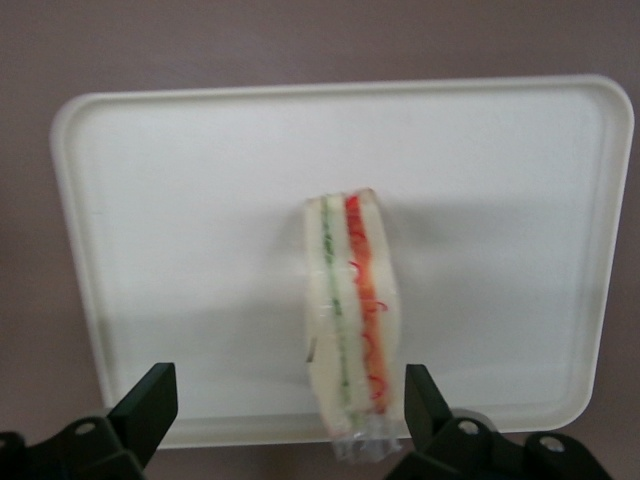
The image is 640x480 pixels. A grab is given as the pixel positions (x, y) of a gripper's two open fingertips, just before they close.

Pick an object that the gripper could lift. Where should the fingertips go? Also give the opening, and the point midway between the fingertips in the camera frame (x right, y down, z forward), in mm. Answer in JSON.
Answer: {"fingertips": [[293, 317], [406, 312]], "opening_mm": 75, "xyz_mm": [18, 46, 258]}

